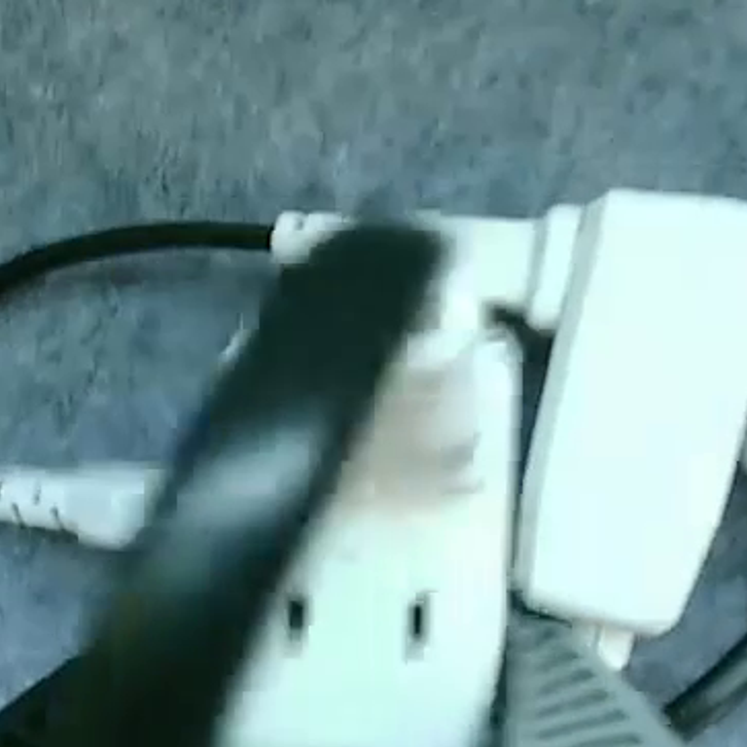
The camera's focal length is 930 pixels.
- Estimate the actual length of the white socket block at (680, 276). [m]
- About 0.048 metres, I think.
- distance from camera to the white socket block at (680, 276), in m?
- Close to 0.098 metres.
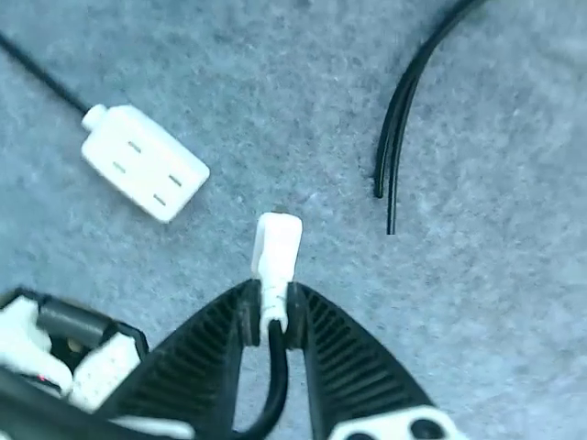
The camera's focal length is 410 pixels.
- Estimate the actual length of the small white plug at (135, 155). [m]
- About 0.057 metres, I think.
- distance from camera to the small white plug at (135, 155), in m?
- Close to 0.181 metres.
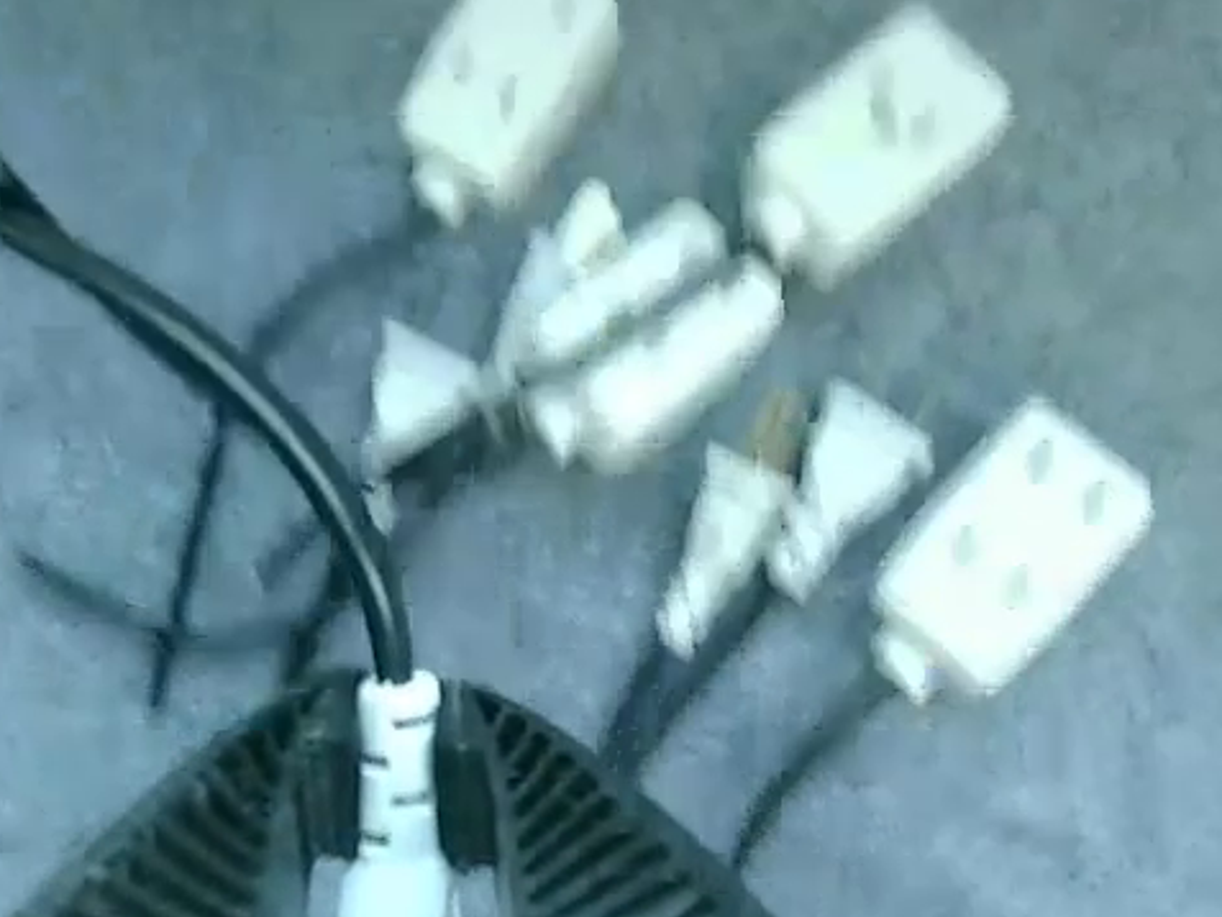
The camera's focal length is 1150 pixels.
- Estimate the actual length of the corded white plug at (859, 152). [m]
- About 0.057 metres, I think.
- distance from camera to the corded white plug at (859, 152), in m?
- Close to 0.238 metres.
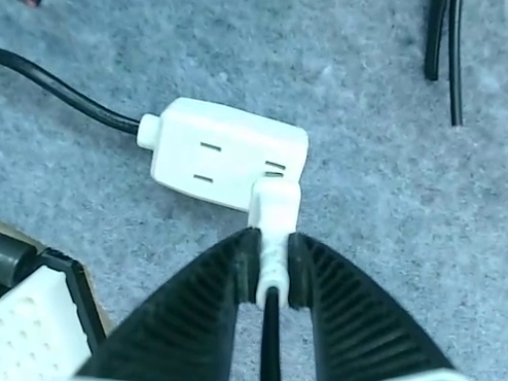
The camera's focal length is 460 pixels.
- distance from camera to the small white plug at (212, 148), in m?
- Close to 0.153 metres.
